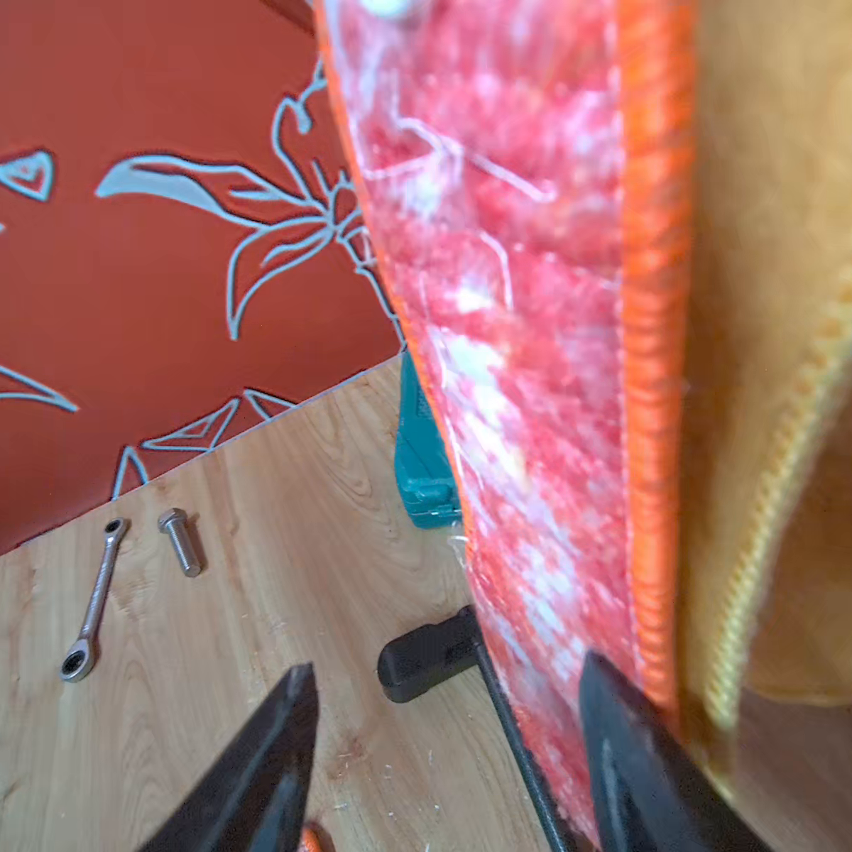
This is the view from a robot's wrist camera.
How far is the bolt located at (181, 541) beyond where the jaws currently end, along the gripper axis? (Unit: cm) 25.7 cm
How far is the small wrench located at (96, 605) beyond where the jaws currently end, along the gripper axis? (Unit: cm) 21.7 cm
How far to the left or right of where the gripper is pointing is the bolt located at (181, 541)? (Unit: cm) left by 23.3 cm
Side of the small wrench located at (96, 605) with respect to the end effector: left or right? left
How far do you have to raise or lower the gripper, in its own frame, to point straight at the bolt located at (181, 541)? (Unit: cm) down by 18.6 cm
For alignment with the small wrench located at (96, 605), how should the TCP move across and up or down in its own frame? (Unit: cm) left by 28.9 cm / down by 21.4 cm
